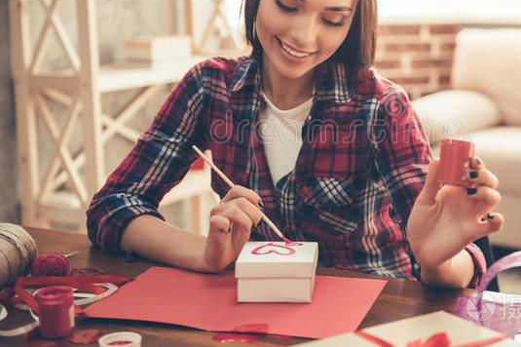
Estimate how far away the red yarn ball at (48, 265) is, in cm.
104.5
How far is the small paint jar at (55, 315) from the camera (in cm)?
86.4
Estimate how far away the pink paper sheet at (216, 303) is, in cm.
93.9
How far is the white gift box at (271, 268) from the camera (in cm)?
94.2
